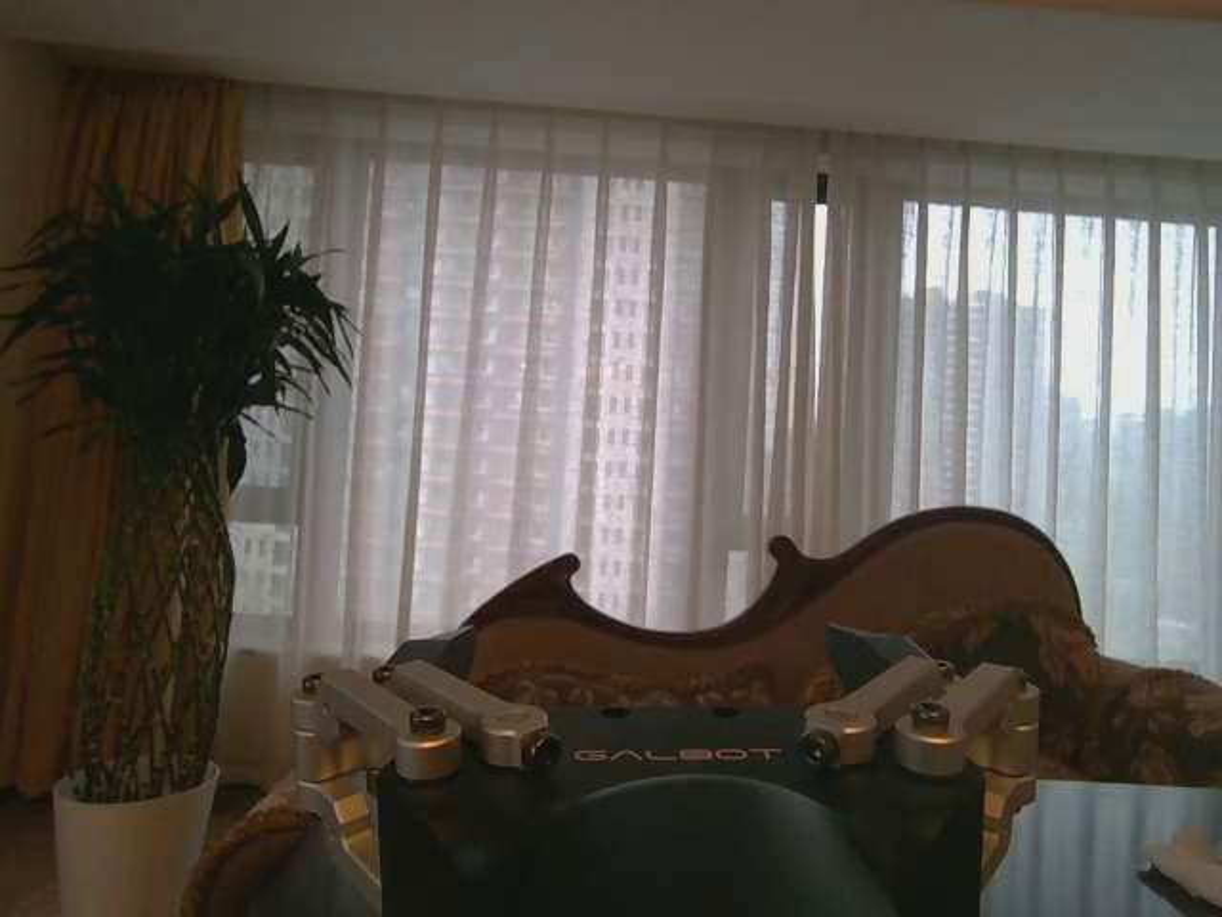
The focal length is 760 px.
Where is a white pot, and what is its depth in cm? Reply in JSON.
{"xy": [132, 843], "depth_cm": 161.8}
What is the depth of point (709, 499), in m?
2.567
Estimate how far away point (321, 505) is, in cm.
250.3
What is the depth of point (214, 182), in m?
2.374
